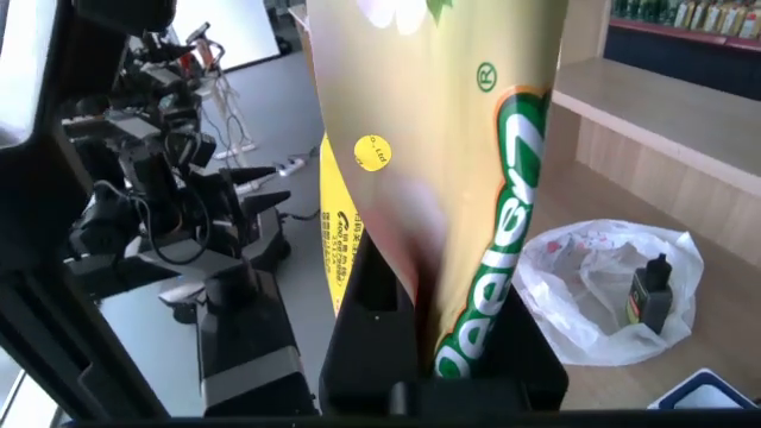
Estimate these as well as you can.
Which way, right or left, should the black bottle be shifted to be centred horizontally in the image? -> left
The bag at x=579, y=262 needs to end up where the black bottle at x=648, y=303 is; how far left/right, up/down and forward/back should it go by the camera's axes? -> right 2.3 centimetres, down 4.2 centimetres and back 15.1 centimetres
